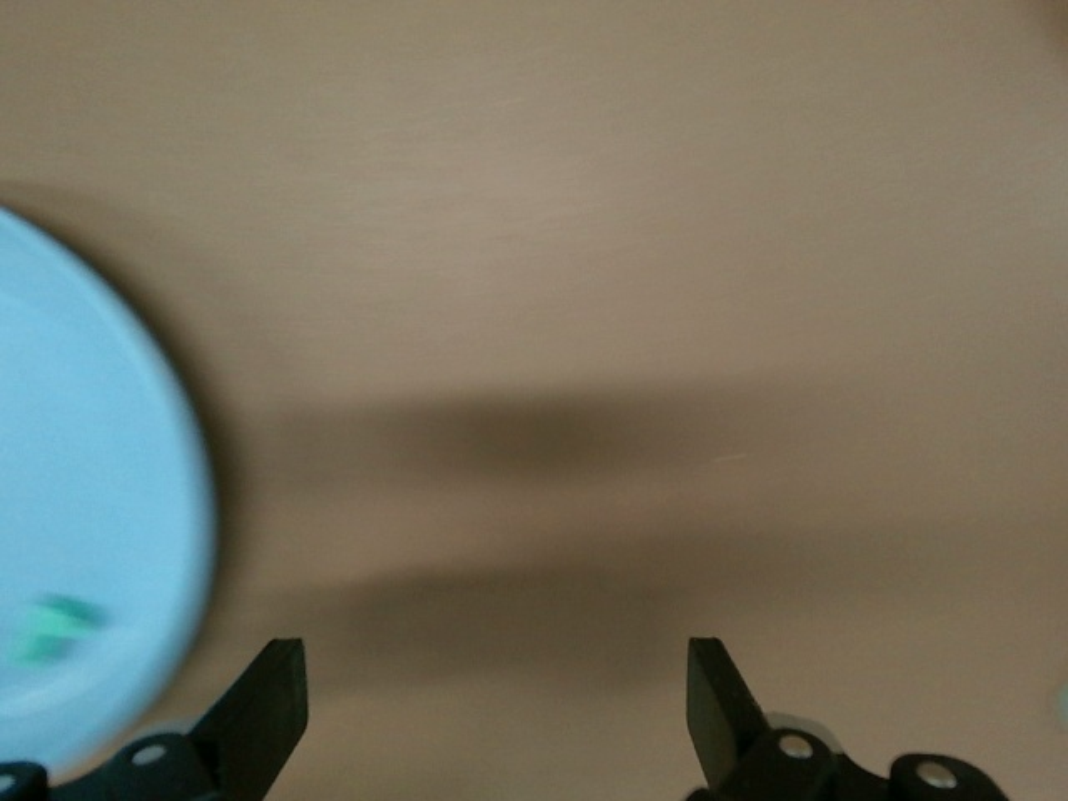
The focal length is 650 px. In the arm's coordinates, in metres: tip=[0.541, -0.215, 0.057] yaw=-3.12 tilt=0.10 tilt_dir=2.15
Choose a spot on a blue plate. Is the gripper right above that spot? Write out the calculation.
Blue plate: pixel (84, 553)
Going straight down, the gripper lands at: (500, 551)
Gap right in the picture ≈ -0.138 m
Gap up in the picture ≈ 0.008 m
Picture right, in the arm's axes = (cos(yaw), sin(yaw)) = (cos(-3.12), sin(-3.12)) = (-1.000, -0.022)
Picture up, in the arm's axes = (-sin(yaw), cos(yaw)) = (0.022, -1.000)
Move = gap right * picture right + gap up * picture up = -0.138 * (-1.000, -0.022) + 0.008 * (0.022, -1.000) = (0.138, -0.005) m
Target = tip + move = (0.541, -0.215) + (0.138, -0.005) = (0.679, -0.220) m
Distance to move = sqrt(0.138^2 + (-0.005)^2) = 0.138 m
Lined up (within 0.02 m)? 0.138 >= 0.02, so no
